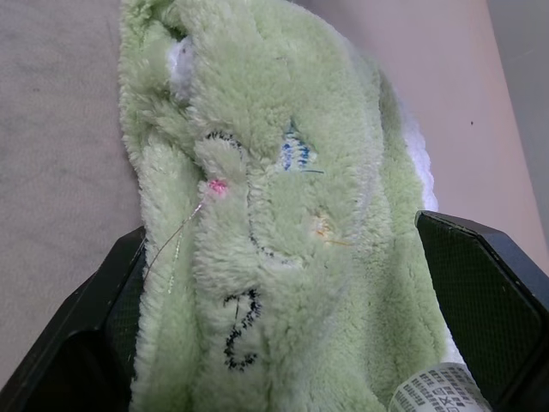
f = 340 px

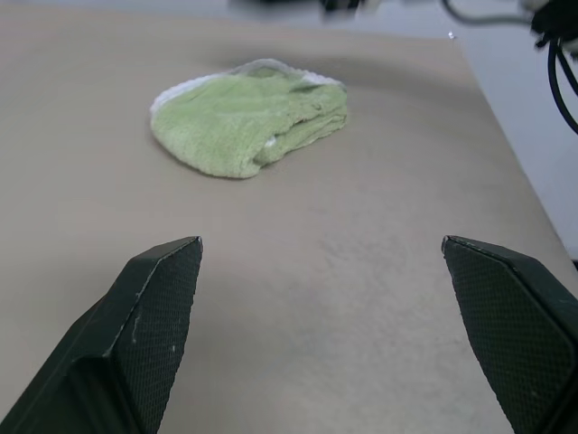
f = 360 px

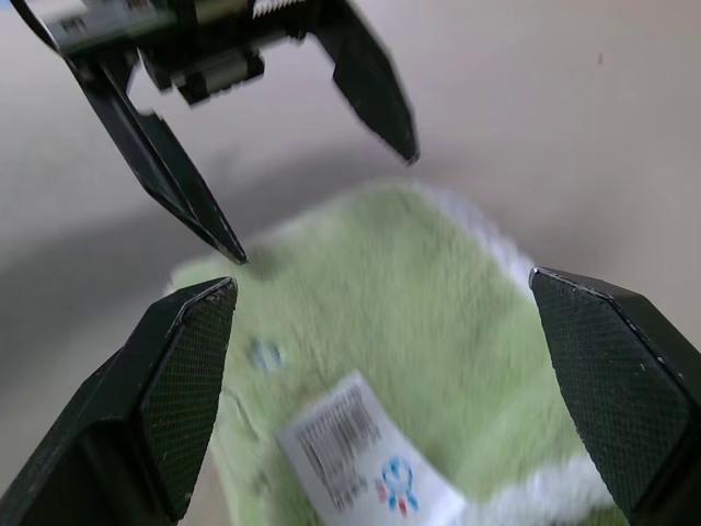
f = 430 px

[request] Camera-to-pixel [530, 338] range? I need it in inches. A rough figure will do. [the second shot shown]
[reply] 3 inches.
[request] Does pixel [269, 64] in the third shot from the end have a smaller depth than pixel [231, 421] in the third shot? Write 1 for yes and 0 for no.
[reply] 1
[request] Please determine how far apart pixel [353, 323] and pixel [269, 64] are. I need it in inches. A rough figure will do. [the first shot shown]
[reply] 3 inches.
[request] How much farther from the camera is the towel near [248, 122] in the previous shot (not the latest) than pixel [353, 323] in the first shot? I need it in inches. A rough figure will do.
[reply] 8 inches.
